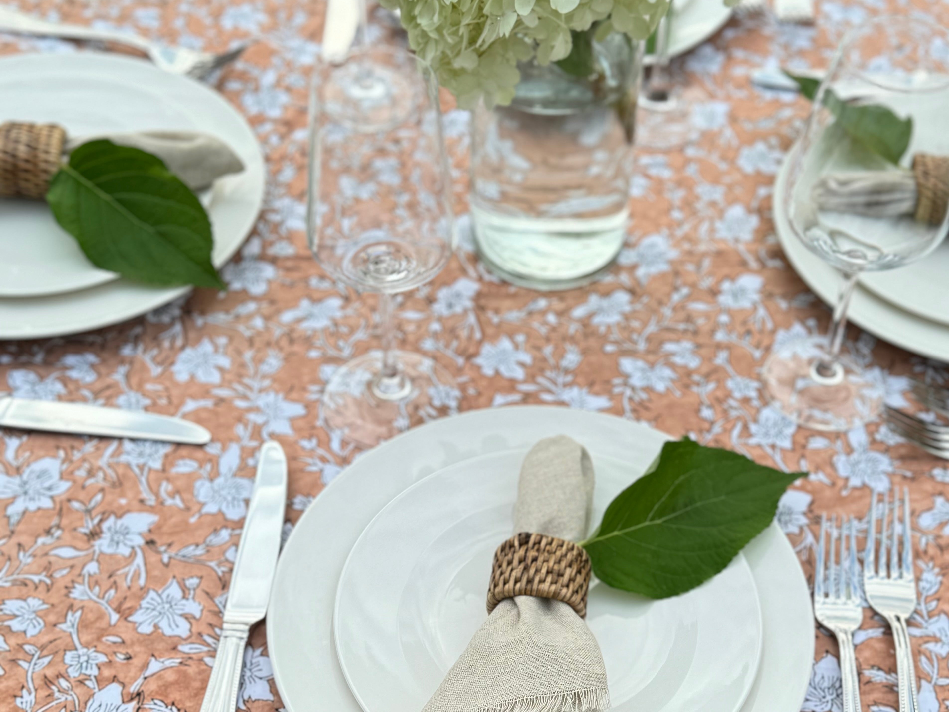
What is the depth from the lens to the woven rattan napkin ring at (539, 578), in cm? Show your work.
Edges: (490, 575), (591, 575)
True size parallel to the image plane ≈ 6.1 cm
Size in pixels = 591 - 490 = 101 px
Focal length ≈ 1140 px
Depth = focal length · true size / size in pixels = 1140 · 6.1 / 101 = 68.9 cm
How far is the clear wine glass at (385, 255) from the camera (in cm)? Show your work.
Edges: (365, 44), (397, 433)
True size parallel to the image plane ≈ 28.9 cm
Size in pixels = √((397 - 365)² + (433 - 44)²) = 390 px
Depth = focal length · true size / size in pixels = 1140 · 28.9 / 390 = 84.5 cm
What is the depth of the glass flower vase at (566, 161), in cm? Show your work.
Edges: (598, 39), (579, 284)
True size parallel to the image plane ≈ 19.8 cm
Size in pixels = √((598 - 579)² + (284 - 39)²) = 246 px
Depth = focal length · true size / size in pixels = 1140 · 19.8 / 246 = 91.8 cm
